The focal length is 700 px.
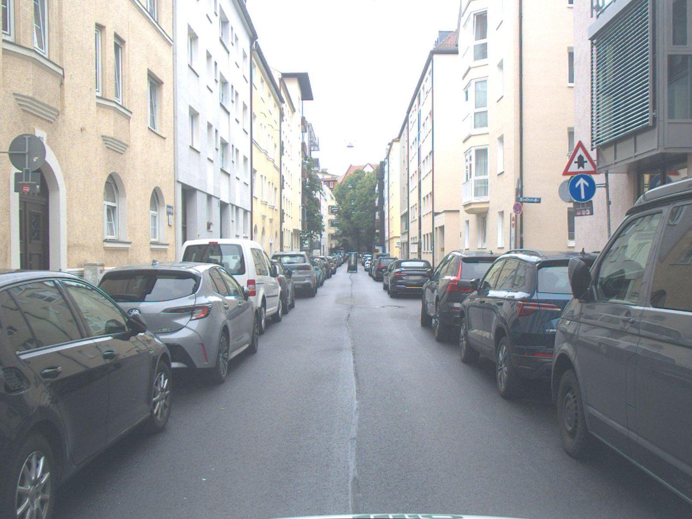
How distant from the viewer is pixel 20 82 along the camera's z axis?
12196 mm

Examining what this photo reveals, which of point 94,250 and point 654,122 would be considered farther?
point 94,250

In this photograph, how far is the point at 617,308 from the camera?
476 cm

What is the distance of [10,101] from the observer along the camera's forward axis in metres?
12.1

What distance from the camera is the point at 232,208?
1341 inches

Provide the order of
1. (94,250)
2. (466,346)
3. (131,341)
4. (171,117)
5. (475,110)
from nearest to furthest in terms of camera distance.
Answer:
(131,341), (466,346), (94,250), (171,117), (475,110)

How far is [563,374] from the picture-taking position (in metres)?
6.03

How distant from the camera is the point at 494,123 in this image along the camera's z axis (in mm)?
28224

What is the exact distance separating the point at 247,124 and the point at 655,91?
30.4 metres

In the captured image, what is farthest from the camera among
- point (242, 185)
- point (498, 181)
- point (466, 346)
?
point (242, 185)

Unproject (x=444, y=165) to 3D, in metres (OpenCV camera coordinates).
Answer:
(6.70, -6.11, 47.30)

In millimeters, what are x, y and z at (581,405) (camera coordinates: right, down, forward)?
(1836, 1084, 5387)

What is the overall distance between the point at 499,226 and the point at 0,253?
19.8 meters

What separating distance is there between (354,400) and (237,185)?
2905 cm

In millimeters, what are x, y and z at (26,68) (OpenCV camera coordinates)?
(-5538, -3152, 12288)

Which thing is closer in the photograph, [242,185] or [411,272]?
[411,272]

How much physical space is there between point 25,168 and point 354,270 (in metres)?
61.2

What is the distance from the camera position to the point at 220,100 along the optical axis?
30867mm

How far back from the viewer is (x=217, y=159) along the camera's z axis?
30.3 metres

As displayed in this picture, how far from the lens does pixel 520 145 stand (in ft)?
81.6

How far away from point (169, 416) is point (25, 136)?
7255 millimetres

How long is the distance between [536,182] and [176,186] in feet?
41.3
